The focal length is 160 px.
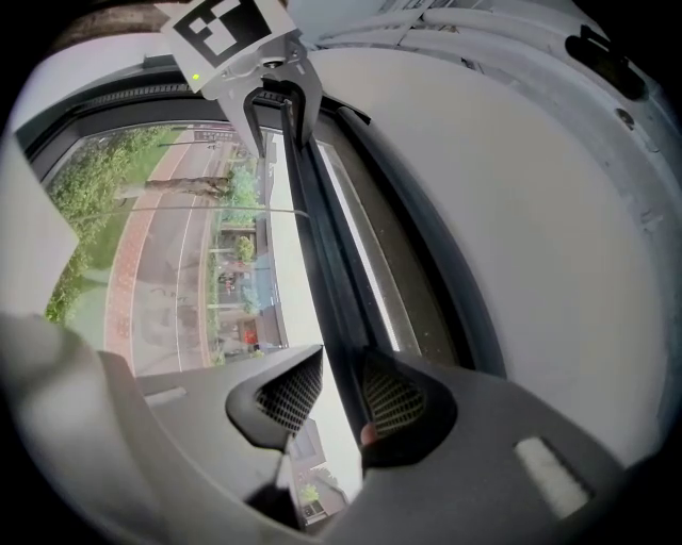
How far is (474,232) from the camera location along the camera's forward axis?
0.228 m

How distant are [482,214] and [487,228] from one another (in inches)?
1.00

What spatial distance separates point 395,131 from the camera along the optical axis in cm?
33.5

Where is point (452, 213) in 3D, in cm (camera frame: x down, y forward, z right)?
(-10.0, 25.9, 20.5)

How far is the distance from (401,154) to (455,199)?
185 millimetres

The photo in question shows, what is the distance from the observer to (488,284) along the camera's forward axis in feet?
0.701

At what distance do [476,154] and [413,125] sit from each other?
18.0cm

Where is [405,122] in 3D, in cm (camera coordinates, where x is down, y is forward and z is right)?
(-36.2, 30.7, 15.7)

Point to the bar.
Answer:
(320, 245)

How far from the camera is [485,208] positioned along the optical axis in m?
0.207

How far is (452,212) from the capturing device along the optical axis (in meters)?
0.259

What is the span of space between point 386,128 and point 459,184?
0.919ft

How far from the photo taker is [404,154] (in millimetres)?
327

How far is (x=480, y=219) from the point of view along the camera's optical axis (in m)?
0.218

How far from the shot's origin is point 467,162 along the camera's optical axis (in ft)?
0.711
